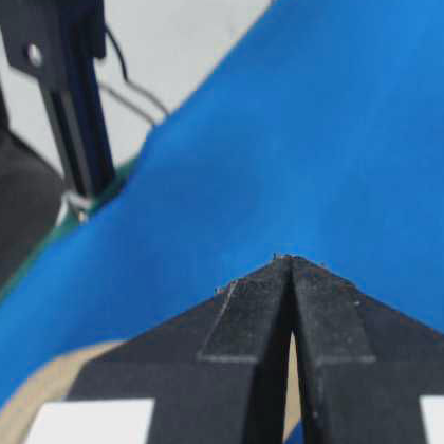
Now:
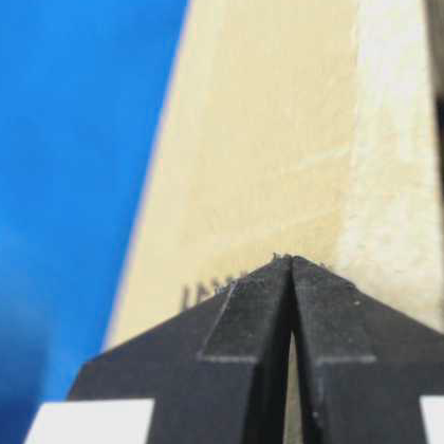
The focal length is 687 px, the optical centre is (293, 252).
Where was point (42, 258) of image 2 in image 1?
hidden
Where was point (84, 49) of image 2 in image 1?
[407, 142]
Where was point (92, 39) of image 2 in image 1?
[415, 135]
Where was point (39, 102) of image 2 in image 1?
[361, 179]
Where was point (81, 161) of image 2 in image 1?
[392, 246]
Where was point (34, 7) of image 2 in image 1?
[368, 92]
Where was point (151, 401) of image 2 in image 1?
on the gripper
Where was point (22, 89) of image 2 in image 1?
[348, 164]
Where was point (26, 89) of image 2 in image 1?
[352, 165]
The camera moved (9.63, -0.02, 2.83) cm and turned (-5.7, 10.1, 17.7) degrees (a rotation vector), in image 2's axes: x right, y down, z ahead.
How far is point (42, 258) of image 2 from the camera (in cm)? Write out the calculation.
Same point in image 1: hidden, so can't triangulate
Depth by eye ≈ 35.1 cm
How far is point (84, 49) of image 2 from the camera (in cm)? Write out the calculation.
Same point in image 1: (407, 142)
Lens distortion: small
Without the rotation = (407, 142) rotated by (5.7, -10.1, -17.7) degrees = (238, 61)
Parallax in x = 238 - 84 = 154 px
Pixels from centre = 238 - 293 = -55 px
Depth = (focal length × move right - pixels from centre × move ahead) / parallax = (687 × 9.63 - (-55) × 2.83) / 154 = (6615.81 - (-155.65)) / 154 = 6771.46 / 154 = 44.0 cm
